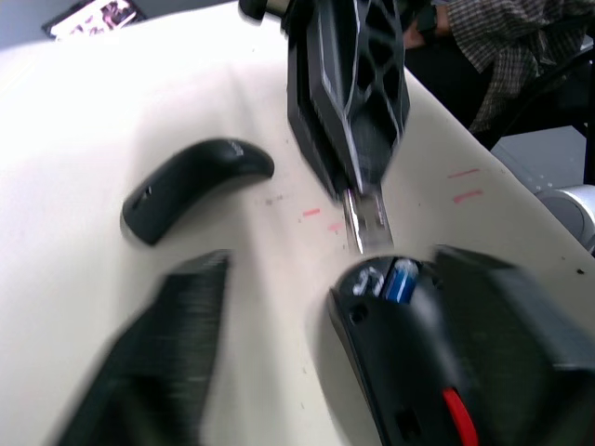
### Tell me the distance from the viewpoint to point (344,58). I need it in cm. Format: JSON
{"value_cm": 9.7}

### How much more distant from the viewpoint is the mouse cover at (190,180) than point (417,308), in cm? Format: JSON
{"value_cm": 8.9}

### depth of the small metal receiver at (364,217)
I need it in cm. Format: JSON
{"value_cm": 9.6}

### Camera-to-point (549,35) range, in cm? Format: JSON
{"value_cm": 75.8}

### How far off is point (414,356) from the mouse cover at (190,180), in cm? Format: JSON
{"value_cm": 18.1}

